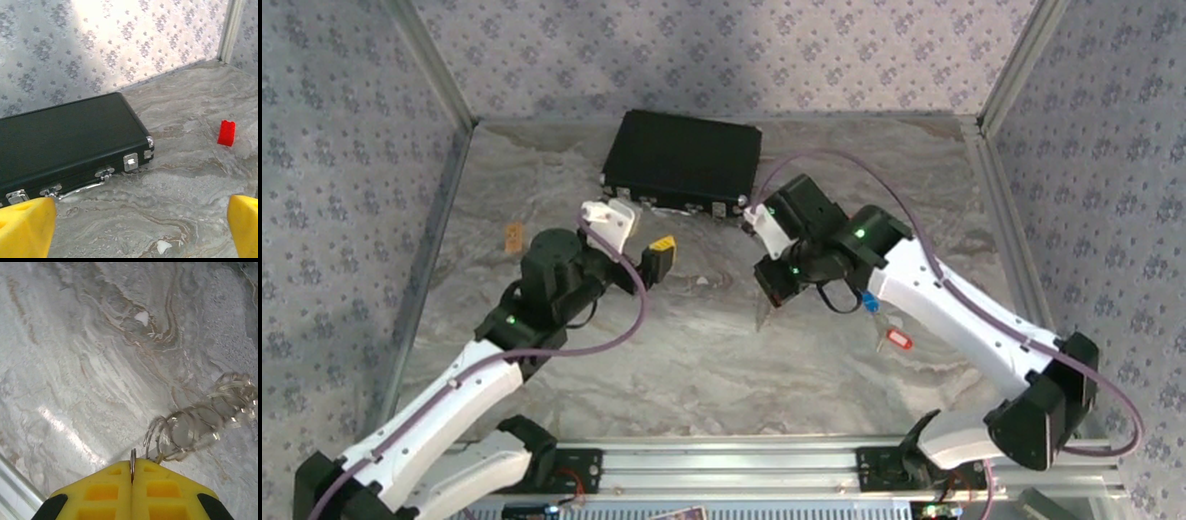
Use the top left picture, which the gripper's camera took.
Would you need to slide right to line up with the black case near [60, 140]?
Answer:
Nope.
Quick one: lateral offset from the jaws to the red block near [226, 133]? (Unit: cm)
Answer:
19.2 to the right
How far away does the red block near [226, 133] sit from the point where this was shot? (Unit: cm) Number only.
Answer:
46.7
